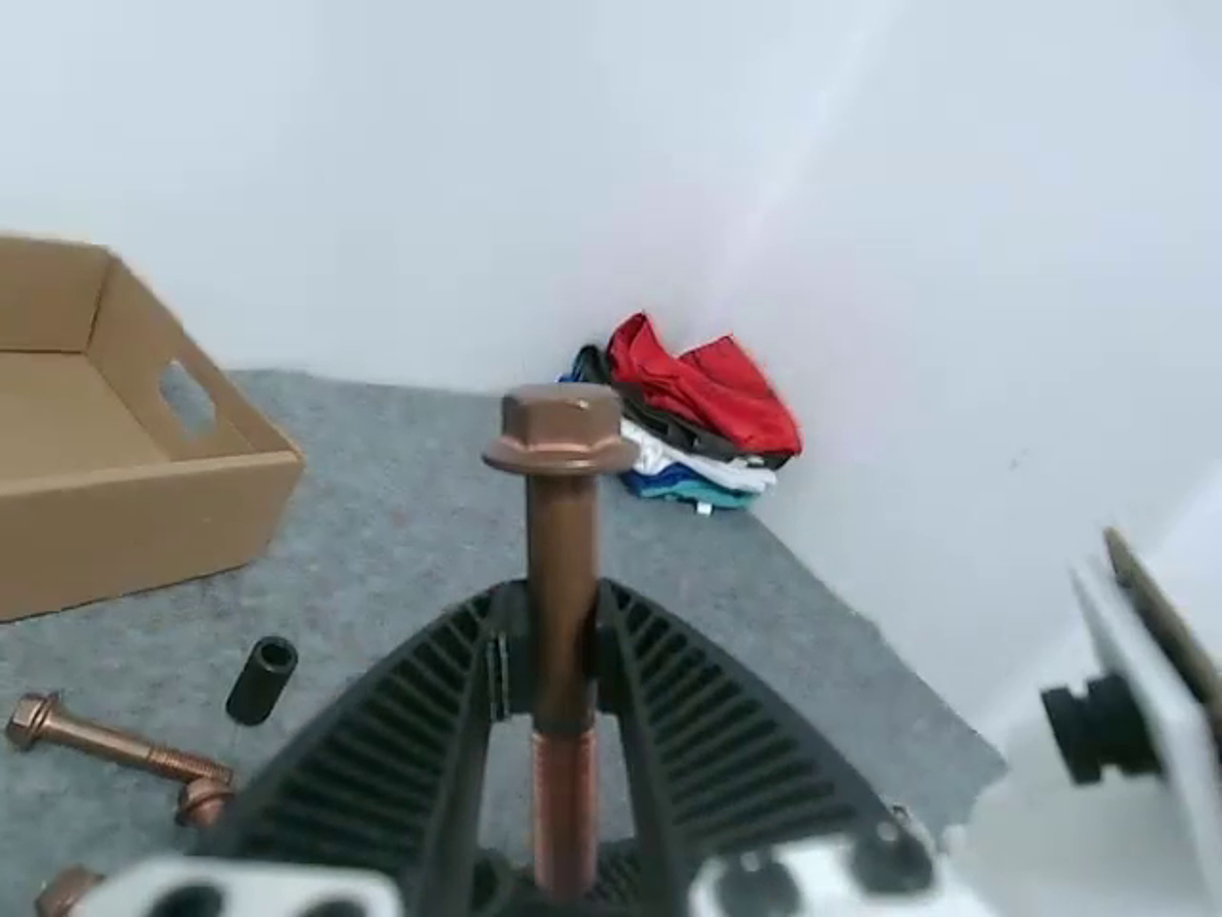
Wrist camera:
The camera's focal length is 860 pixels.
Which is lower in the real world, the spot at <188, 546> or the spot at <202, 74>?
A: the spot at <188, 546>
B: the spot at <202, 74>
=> A
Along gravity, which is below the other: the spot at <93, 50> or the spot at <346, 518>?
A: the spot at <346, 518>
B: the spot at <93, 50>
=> A
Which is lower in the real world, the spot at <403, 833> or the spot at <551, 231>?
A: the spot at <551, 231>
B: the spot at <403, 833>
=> A
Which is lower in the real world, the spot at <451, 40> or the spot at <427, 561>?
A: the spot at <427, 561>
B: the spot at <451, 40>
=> A
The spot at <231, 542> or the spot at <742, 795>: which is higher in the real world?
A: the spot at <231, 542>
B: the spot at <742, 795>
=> B
